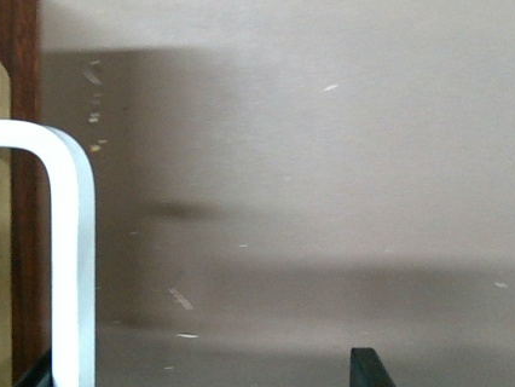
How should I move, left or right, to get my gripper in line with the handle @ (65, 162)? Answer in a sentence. From the hand's current position, the handle @ (65, 162) is to the left.
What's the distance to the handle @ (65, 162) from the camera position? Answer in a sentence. The distance between the lens and the handle @ (65, 162) is 13.1 cm.
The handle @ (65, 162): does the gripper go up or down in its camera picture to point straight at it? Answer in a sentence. In image space, the end effector points at the handle @ (65, 162) after moving up.
